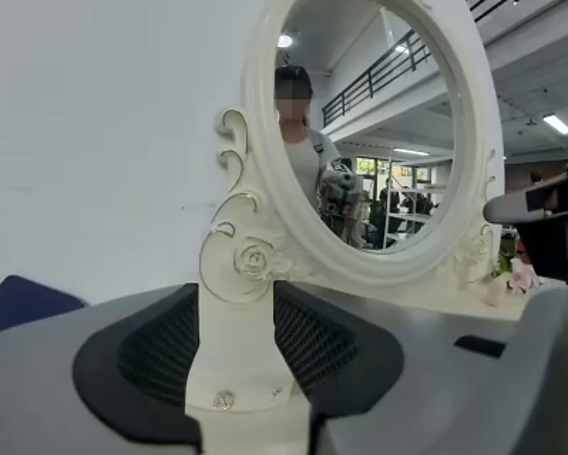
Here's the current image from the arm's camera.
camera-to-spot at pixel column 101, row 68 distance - 23.8 cm.
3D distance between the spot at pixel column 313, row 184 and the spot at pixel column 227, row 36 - 30.9 cm.
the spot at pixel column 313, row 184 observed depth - 36.3 cm.
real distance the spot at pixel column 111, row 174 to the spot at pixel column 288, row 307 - 38.1 cm.
